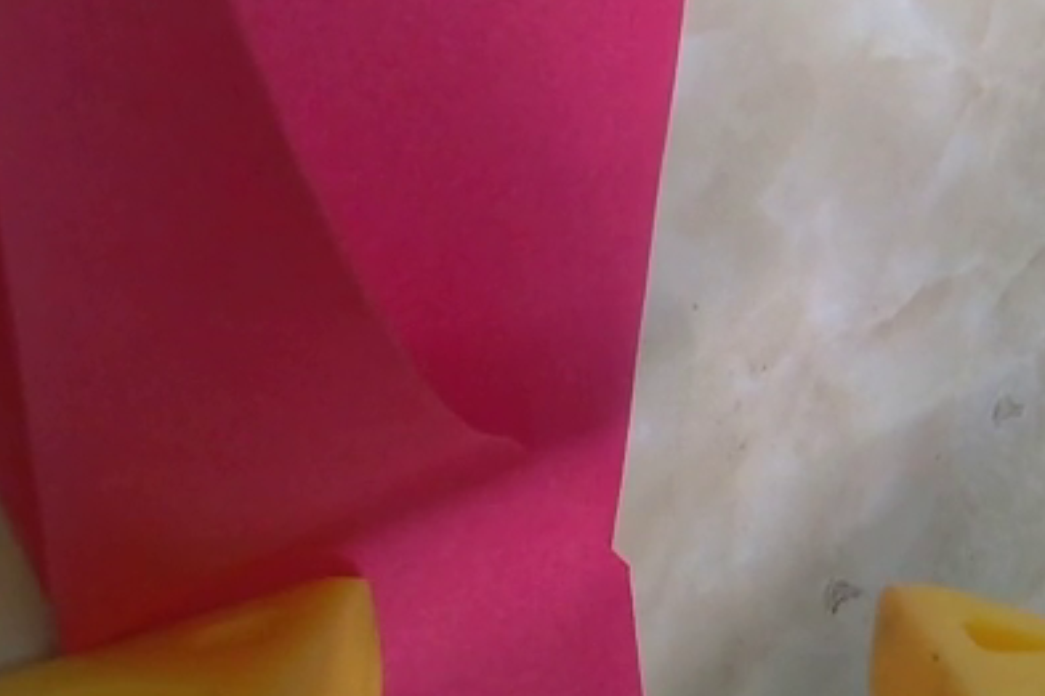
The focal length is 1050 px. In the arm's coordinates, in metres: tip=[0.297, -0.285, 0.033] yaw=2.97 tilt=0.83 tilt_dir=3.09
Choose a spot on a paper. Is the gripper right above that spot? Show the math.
Paper: at (272, 110)
Going straight down, the gripper lands at: (524, 565)
Gap right in the image ≈ -0.021 m
Gap up in the image ≈ 0.049 m
Image right, in the arm's axes = (cos(yaw), sin(yaw)) = (cos(2.97), sin(2.97)) = (-0.985, 0.171)
Image up, in the arm's axes = (-sin(yaw), cos(yaw)) = (-0.171, -0.985)
Move = gap right × image right + gap up × image up = -0.021 × (-0.985, 0.171) + 0.049 × (-0.171, -0.985) = (0.012, -0.052) m
New position = tip + move = (0.297, -0.285) + (0.012, -0.052) = (0.309, -0.337) m
Length of the move = √(0.012² + (-0.052)²) = 0.053 m
Lined up (within 0.02 m)? 0.053 ≥ 0.02, so no
